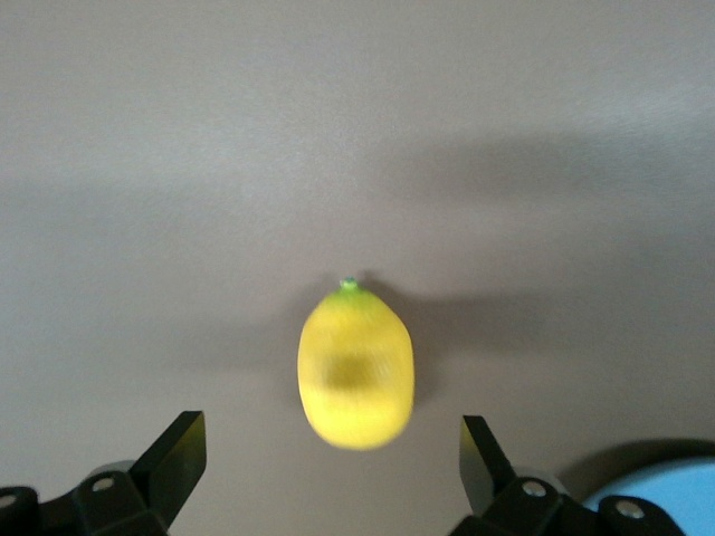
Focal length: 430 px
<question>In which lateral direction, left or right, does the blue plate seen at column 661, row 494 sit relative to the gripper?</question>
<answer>Right</answer>
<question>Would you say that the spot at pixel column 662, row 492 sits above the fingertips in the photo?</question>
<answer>No</answer>
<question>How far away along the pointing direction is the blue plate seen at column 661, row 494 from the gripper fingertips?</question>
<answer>Around 83 mm</answer>
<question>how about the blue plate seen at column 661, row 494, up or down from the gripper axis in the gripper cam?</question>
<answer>Down</answer>
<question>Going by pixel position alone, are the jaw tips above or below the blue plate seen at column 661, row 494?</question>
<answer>Above</answer>
